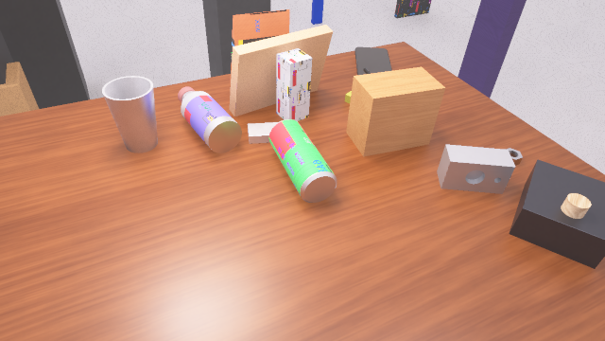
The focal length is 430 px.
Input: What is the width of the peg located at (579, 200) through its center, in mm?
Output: 26 millimeters
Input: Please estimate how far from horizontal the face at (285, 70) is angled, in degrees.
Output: 90°
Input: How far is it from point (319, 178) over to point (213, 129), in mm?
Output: 178 millimeters
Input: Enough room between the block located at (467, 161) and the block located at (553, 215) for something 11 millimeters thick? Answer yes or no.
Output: yes
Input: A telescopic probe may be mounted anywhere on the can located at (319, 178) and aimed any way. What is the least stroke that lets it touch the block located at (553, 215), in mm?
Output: 228 millimeters
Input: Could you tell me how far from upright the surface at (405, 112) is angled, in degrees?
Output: 0°
